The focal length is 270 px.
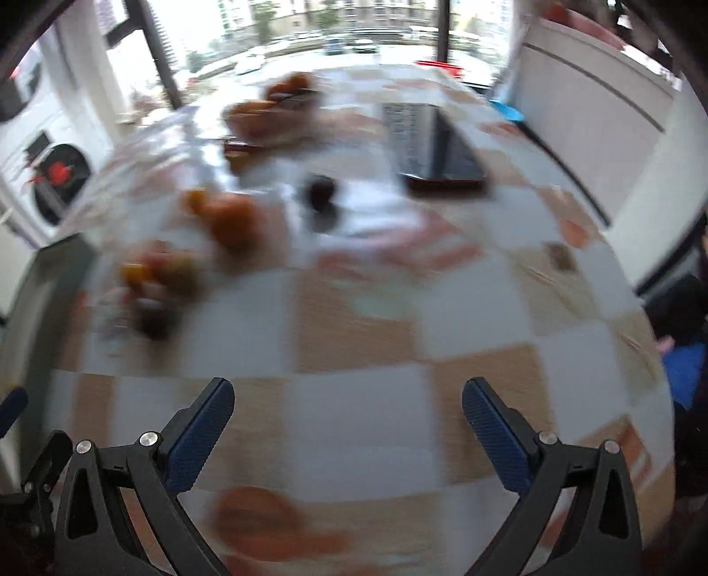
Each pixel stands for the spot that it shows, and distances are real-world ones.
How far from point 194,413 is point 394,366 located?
0.299 ft

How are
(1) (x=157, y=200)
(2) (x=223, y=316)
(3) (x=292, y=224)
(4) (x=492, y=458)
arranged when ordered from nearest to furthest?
(4) (x=492, y=458) < (2) (x=223, y=316) < (3) (x=292, y=224) < (1) (x=157, y=200)

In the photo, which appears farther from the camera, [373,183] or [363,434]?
[373,183]

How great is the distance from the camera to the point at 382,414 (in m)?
0.118

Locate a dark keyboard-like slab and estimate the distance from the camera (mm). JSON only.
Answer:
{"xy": [431, 145], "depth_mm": 204}

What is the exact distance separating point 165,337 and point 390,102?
0.356 metres

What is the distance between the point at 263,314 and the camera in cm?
14.8

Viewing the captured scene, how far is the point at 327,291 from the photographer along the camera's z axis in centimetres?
15.1

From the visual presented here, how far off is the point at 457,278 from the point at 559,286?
0.249 ft

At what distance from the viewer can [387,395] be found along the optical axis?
122mm

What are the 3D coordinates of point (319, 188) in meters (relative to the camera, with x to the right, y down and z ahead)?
(-0.018, -0.075, 0.166)

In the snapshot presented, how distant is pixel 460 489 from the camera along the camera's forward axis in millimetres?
95

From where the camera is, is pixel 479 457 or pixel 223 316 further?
pixel 223 316

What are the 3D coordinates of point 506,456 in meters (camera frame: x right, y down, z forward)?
(0.051, 0.049, 0.066)

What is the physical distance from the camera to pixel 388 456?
108 millimetres

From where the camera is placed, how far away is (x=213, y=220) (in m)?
0.154

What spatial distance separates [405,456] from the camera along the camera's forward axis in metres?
0.107

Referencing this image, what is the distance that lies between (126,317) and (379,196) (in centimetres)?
21.4
